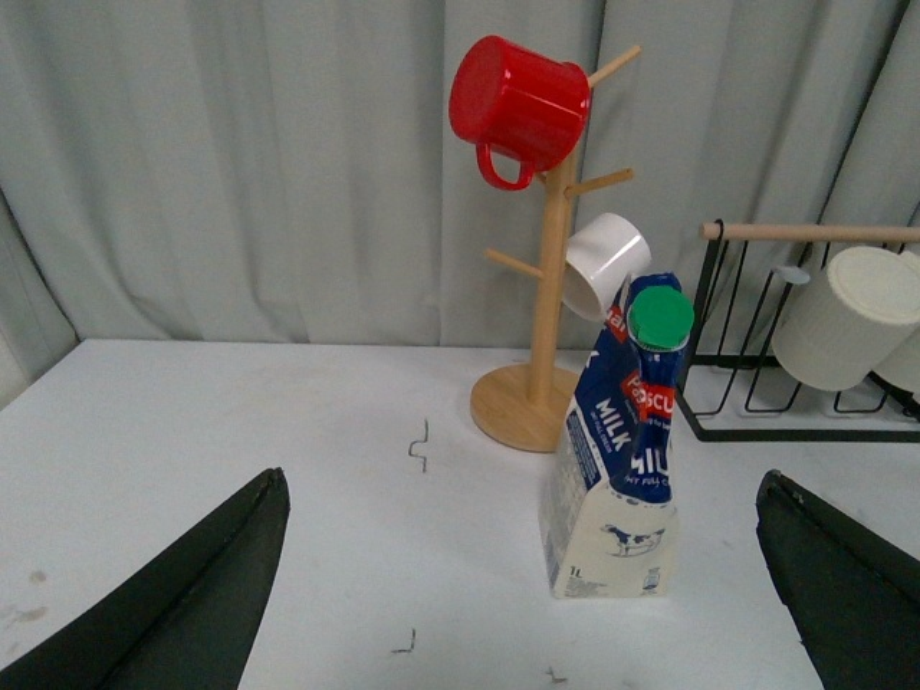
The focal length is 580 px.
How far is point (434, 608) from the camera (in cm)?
36.7
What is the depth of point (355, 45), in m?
0.450
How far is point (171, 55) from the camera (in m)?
0.450
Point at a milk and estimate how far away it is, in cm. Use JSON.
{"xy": [620, 444], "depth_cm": 32.4}
